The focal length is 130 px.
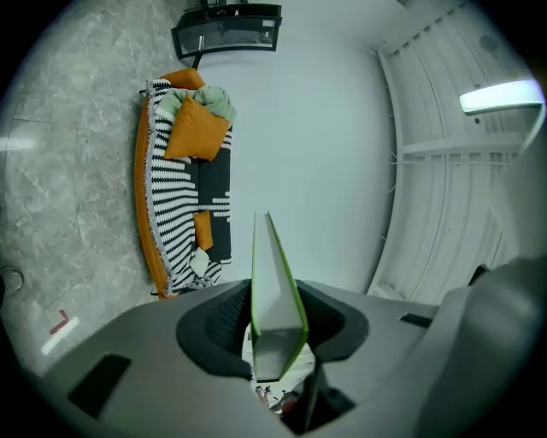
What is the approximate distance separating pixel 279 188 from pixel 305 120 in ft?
2.38

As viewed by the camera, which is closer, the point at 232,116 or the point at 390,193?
the point at 232,116

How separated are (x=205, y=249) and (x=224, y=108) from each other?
1114mm

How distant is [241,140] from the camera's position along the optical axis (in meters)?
1.06

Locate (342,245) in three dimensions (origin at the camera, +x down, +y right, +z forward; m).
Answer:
(0.315, 0.829, 1.396)

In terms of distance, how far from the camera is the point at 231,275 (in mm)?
1387

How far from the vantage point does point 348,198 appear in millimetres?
1263

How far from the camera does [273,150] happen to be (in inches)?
43.38

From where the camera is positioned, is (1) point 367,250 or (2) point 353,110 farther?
(1) point 367,250

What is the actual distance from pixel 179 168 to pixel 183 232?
442 mm

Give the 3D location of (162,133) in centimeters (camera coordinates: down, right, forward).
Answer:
(-47.7, -60.8, 51.3)

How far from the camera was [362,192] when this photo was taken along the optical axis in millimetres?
1256

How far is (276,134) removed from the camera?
106.7cm

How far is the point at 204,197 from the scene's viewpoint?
105.2 cm

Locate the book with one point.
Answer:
(275, 281)

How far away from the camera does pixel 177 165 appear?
699mm

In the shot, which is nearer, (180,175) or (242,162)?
(180,175)

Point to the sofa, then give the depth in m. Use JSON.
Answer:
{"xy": [174, 197], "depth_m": 0.724}

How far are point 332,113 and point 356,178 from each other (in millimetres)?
730
